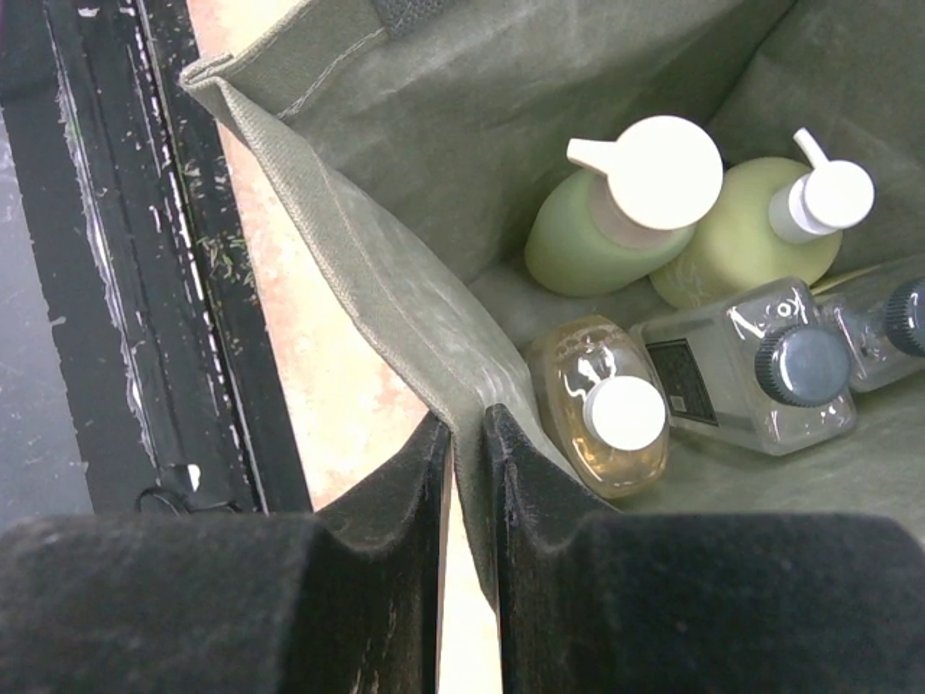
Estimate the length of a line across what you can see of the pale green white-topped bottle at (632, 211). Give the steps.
Physical span ≈ 6.9 cm
Edges: (564, 181), (689, 236)
Apparent span = √((689 − 564)² + (236 − 181)²) = 137 px
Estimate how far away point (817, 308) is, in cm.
25.6
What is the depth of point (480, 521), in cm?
13.8
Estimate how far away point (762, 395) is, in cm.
24.8
